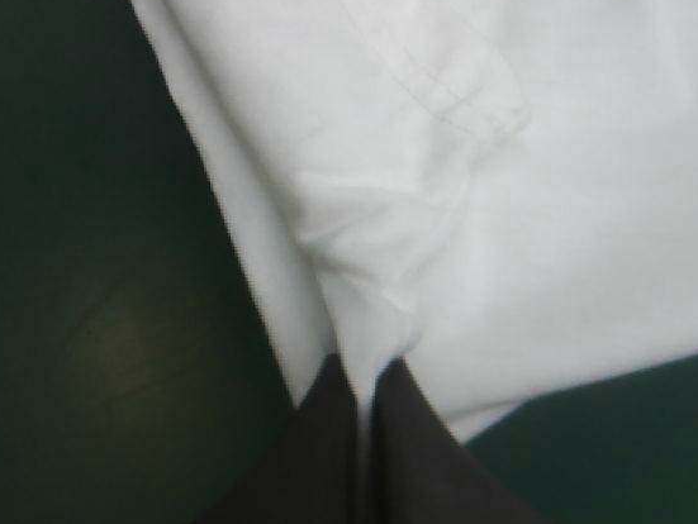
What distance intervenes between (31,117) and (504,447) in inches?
6.65

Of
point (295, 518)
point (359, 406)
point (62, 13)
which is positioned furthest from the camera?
point (62, 13)

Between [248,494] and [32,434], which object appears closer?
[248,494]

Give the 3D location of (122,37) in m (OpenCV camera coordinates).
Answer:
(-0.065, -0.065, 0.180)

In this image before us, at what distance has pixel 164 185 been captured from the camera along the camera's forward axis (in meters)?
0.188

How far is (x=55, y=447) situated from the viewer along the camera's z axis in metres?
0.198

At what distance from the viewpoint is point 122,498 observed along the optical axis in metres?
0.200

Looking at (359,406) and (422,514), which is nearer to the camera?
(422,514)

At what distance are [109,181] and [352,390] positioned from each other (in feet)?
0.398

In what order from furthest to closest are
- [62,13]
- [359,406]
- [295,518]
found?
[62,13] → [359,406] → [295,518]

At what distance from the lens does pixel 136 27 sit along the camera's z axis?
18.0 centimetres

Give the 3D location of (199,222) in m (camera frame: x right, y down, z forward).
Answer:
(-0.045, -0.012, 0.190)

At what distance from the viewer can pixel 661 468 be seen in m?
0.189

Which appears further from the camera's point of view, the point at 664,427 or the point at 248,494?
the point at 664,427

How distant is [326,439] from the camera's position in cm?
8.7

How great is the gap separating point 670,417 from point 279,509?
15.6 centimetres

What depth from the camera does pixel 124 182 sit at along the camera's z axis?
0.189 m

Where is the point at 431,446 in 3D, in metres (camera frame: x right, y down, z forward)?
(0.011, 0.025, 0.085)

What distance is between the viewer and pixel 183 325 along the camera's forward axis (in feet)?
0.641

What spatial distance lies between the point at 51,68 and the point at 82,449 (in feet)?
0.382

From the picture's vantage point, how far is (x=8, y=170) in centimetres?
18.8

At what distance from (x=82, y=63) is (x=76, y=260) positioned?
0.191 ft

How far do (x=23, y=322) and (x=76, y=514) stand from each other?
0.202 ft
